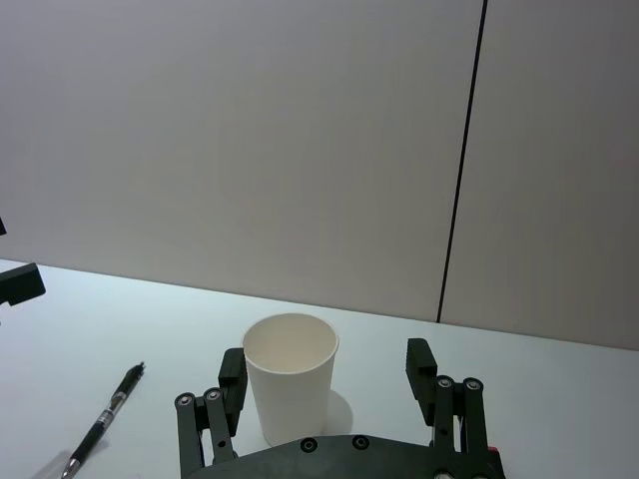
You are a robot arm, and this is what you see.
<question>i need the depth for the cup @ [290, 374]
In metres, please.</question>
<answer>0.32 m</answer>
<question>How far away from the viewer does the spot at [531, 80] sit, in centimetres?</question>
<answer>40 cm</answer>
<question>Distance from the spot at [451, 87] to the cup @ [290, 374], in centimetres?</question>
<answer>34 cm</answer>
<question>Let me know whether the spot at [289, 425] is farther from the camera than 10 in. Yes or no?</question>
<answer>yes</answer>
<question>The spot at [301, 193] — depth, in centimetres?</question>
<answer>53 cm</answer>
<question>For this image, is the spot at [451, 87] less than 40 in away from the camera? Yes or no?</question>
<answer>yes</answer>
